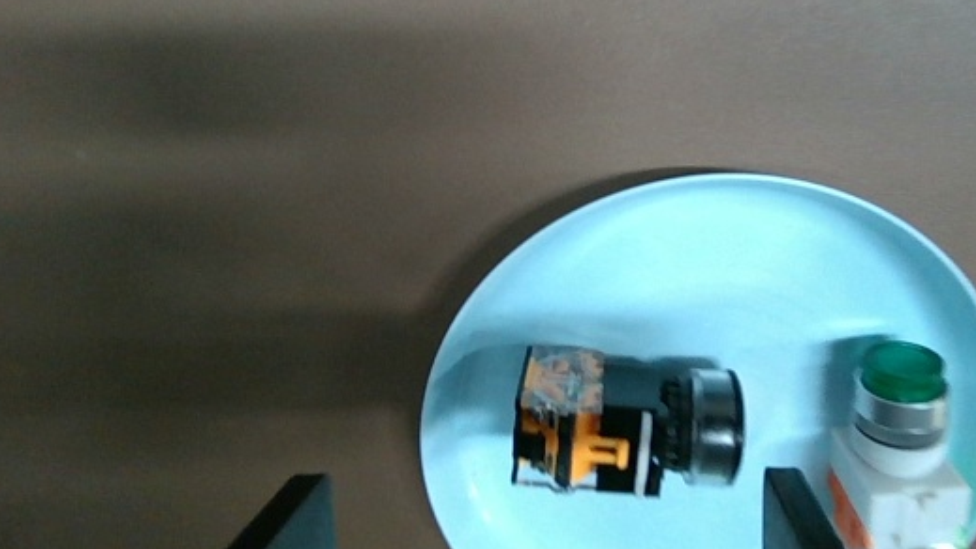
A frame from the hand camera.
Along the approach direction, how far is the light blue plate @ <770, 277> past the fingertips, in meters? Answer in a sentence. The remaining forward travel before the fingers are even with the light blue plate @ <770, 277> is 0.066 meters.
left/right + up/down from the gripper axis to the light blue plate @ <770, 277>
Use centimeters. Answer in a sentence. To center the light blue plate @ <770, 277> on the tool axis, the gripper moves 6.3 centimeters right and 3.6 centimeters up.
